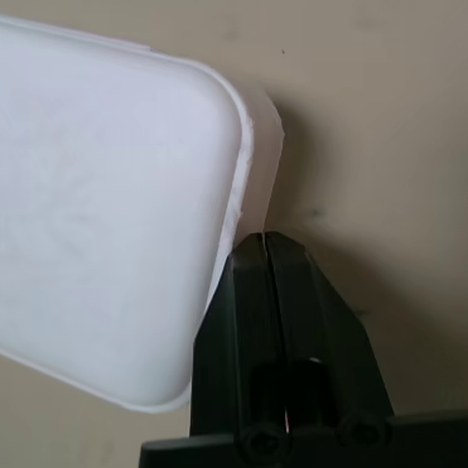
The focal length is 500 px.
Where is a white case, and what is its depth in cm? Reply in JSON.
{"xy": [70, 187], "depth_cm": 12.5}
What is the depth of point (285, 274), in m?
0.10
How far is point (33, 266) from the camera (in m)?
0.13
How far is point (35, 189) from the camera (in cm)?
12.8
